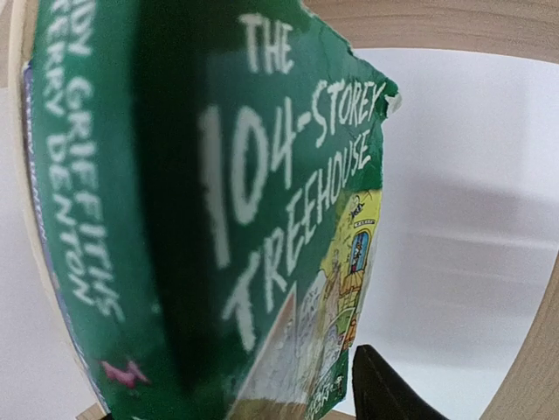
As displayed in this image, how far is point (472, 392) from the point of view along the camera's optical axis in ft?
1.143

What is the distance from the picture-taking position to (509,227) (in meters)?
0.286

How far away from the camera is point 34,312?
222 millimetres

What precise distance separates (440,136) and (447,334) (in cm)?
27.3

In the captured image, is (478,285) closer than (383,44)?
No

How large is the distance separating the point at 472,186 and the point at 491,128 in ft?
0.240

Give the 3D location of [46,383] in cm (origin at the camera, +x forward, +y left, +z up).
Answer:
(22.7, 25.0, -19.1)

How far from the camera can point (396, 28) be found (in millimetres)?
139

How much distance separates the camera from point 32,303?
0.221 meters

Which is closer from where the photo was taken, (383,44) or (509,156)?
(383,44)

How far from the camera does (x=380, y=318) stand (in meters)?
0.402

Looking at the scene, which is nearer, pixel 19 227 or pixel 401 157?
pixel 19 227

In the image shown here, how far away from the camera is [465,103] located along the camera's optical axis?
0.281m

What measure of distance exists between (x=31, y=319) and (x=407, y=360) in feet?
1.638

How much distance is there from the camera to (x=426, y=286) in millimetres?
357

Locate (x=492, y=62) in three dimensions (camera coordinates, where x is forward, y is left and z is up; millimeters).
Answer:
(250, -249, 168)

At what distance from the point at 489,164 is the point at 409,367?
32.4 centimetres

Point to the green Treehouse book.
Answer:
(262, 192)
